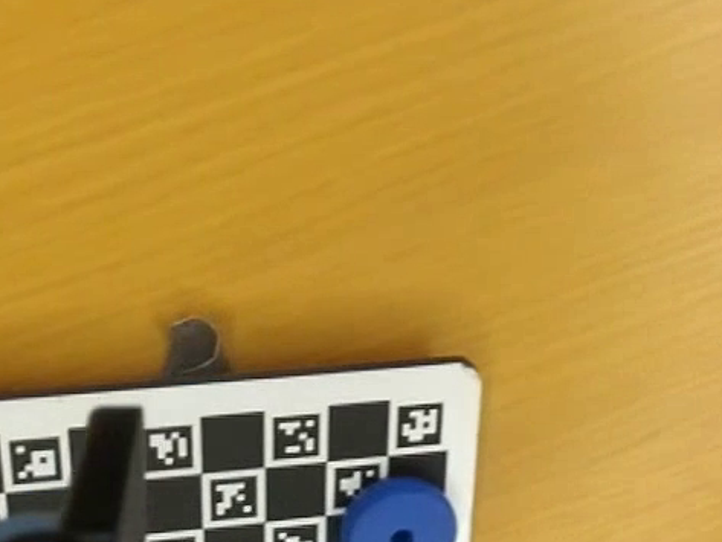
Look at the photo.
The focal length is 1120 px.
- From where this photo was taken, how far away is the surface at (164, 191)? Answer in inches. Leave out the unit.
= 13.1
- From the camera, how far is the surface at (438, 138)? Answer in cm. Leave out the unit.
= 35.2
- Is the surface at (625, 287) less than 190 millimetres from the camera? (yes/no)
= no
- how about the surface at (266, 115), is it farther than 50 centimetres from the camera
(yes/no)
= no
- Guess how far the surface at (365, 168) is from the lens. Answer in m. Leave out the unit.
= 0.349
